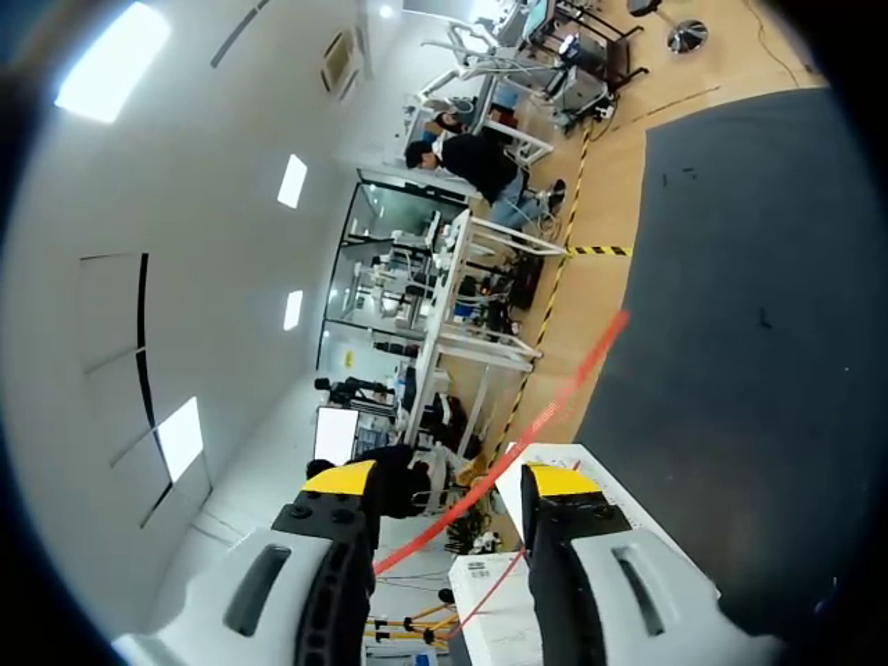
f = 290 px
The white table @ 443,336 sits 1733 mm from the camera.
